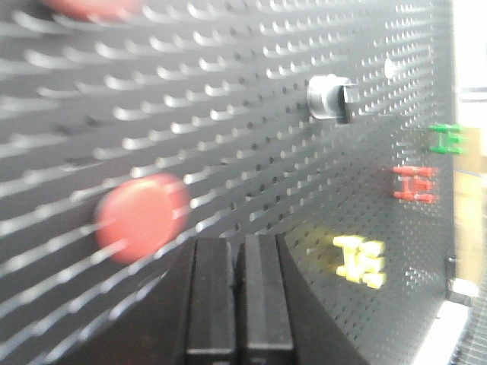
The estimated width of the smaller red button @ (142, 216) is 4 centimetres.
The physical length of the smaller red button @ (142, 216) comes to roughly 6 centimetres.
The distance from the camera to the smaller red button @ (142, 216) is 18 centimetres.
